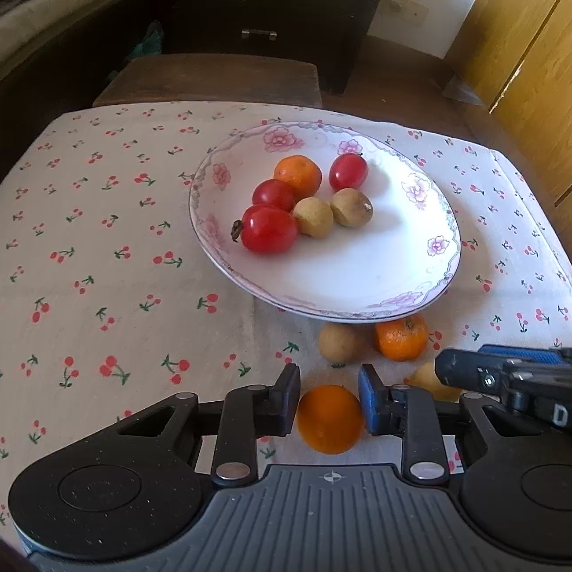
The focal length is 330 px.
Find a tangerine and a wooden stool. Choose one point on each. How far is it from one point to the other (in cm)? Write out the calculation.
Tangerine: at (401, 336), depth ~ 18.0 cm
Wooden stool: at (210, 81), depth ~ 30.9 cm
Gap in the image plane ~ 33.3 cm
Depth gap = 30.9 - 18.0 = 12.9 cm
Straight-line distance = sqrt(gap in the image plane**2 + depth gap**2) = sqrt(33.3**2 + 12.9**2) = 35.7 cm
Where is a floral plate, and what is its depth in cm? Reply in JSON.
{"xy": [377, 268], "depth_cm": 21.9}
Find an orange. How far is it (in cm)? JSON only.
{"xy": [330, 419], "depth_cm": 13.1}
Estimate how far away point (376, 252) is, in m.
0.23
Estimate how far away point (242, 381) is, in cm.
16.7
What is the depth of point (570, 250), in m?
0.62
